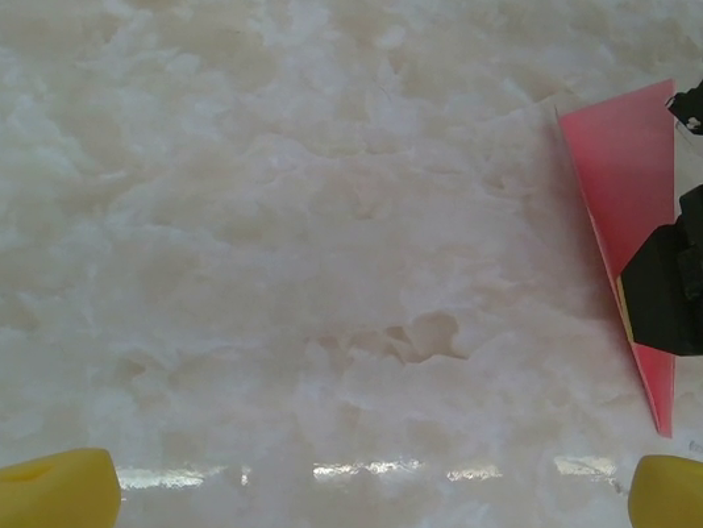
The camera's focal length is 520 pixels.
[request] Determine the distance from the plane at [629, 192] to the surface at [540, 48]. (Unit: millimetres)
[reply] 131 mm
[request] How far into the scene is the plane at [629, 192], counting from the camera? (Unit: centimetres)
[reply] 29.1 cm
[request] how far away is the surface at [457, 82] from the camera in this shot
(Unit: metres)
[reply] 0.338 m
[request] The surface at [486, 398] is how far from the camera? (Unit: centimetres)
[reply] 26.6 cm
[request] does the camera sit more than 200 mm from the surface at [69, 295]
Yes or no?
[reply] yes
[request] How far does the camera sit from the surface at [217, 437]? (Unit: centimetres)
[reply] 24.3 cm
